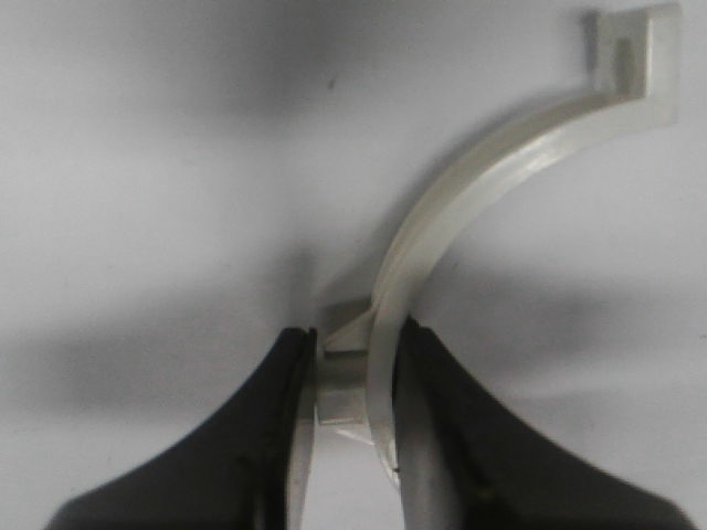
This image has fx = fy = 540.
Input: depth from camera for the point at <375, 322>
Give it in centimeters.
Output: 12.2 centimeters
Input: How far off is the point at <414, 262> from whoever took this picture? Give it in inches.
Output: 4.7 inches
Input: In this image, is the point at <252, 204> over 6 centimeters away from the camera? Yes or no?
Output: yes
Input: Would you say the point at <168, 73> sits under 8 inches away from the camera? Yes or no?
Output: yes
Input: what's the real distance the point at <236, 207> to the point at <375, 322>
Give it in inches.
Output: 1.6 inches
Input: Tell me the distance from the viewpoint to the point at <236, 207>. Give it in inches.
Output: 4.8 inches
